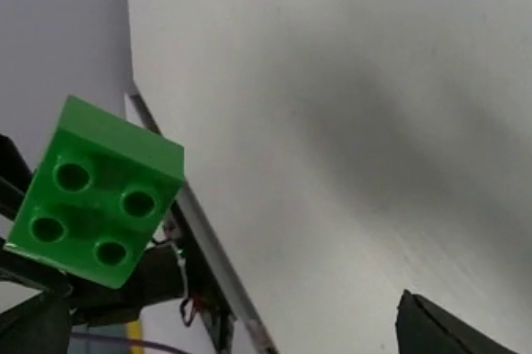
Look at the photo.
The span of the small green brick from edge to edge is 3.0 cm.
